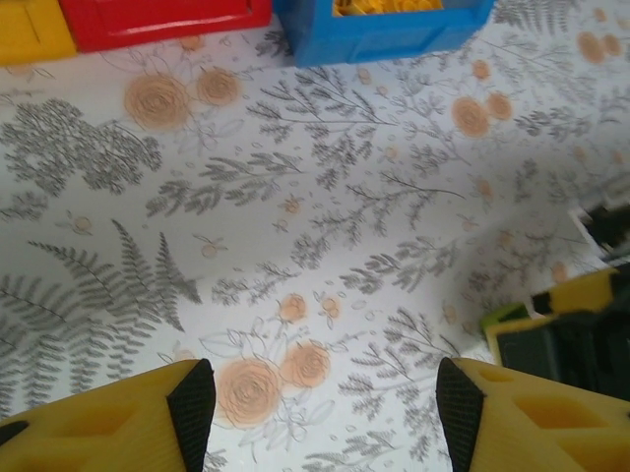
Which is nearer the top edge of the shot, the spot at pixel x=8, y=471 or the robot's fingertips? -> The robot's fingertips
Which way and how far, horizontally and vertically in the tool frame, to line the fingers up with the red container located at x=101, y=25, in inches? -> Left: 4.8 inches, then up: 3.4 inches
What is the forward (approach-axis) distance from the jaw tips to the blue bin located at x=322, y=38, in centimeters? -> 19.9 centimeters
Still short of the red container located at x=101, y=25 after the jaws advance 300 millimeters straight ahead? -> No
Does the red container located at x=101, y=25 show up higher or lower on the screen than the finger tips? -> Higher
